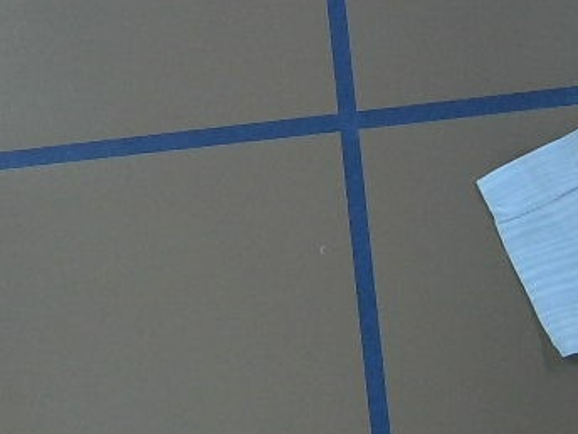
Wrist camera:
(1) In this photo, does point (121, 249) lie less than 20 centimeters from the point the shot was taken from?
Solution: No.
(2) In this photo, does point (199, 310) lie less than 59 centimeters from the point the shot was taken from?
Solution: Yes.
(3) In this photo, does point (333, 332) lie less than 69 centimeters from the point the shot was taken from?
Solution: Yes.
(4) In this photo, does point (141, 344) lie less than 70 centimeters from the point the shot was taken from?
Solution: Yes.
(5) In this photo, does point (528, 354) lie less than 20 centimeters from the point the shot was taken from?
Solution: No.
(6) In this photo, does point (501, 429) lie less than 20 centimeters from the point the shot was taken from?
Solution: No.
